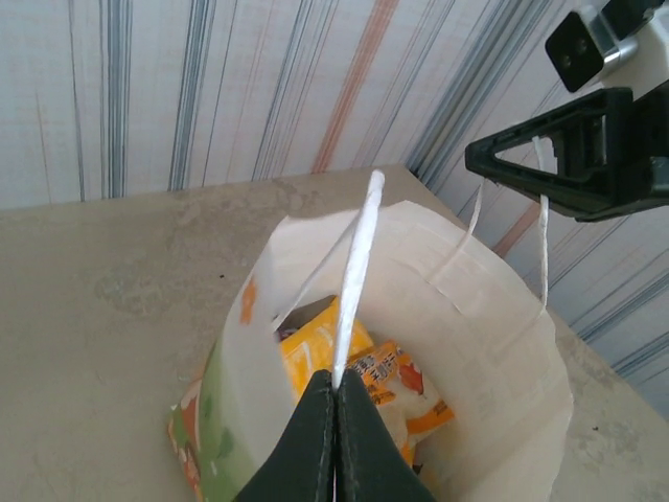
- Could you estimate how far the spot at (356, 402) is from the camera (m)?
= 0.075
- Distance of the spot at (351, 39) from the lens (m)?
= 0.583
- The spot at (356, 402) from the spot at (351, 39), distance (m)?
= 0.606
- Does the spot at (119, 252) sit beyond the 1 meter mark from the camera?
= No
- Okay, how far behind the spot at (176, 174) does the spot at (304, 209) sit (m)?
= 0.095
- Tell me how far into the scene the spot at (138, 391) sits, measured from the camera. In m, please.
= 0.382
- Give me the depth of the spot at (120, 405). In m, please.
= 0.369
